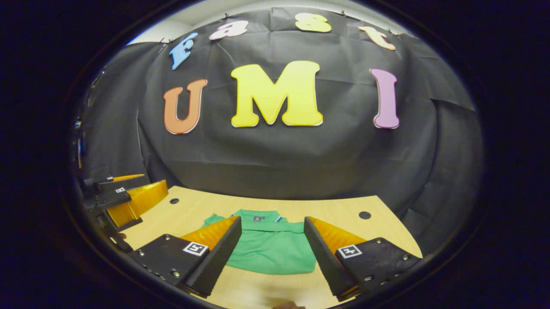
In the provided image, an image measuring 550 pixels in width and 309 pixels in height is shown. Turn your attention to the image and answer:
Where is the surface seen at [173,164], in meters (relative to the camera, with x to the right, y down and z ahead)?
(-0.574, 0.038, 0.617)

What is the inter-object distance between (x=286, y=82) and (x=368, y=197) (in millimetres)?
680

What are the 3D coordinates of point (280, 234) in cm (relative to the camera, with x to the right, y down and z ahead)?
(1.5, 27.3, 37.2)

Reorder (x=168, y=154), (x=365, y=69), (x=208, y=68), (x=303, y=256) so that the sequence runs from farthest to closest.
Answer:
(x=168, y=154) > (x=208, y=68) > (x=365, y=69) > (x=303, y=256)

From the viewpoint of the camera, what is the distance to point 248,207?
1.736ft

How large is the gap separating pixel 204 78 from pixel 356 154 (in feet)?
2.584

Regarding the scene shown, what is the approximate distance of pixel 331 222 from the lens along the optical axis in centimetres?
41.6

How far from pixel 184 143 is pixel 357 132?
2.588ft

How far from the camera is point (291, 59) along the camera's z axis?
425 millimetres

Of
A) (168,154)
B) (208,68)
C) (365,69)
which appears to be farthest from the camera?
(168,154)

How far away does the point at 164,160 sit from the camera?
62.2cm

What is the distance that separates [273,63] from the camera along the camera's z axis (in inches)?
17.30

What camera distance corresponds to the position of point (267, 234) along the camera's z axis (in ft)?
1.242

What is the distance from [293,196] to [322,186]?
140 millimetres

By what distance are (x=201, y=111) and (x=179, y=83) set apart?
0.918 feet

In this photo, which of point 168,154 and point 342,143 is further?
point 168,154

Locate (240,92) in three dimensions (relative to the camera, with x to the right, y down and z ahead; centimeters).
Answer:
(-14.4, -30.8, 49.1)

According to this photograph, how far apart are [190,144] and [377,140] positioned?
84.6 centimetres

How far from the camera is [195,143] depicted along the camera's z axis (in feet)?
1.860

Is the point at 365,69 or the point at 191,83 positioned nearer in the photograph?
the point at 365,69

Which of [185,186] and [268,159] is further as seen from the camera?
[185,186]

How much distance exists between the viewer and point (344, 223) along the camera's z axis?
1.296 feet

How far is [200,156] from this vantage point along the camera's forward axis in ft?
1.892
